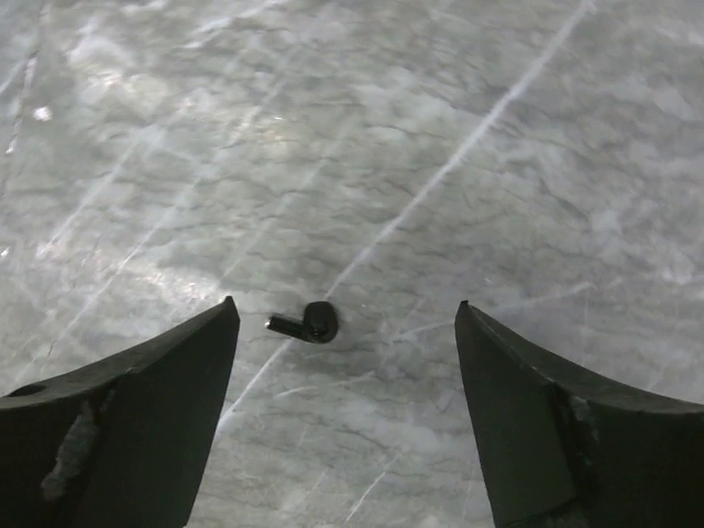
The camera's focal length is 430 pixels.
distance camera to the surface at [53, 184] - 18 cm
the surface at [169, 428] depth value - 10 cm
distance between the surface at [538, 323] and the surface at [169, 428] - 16 cm
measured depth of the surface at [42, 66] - 18 cm
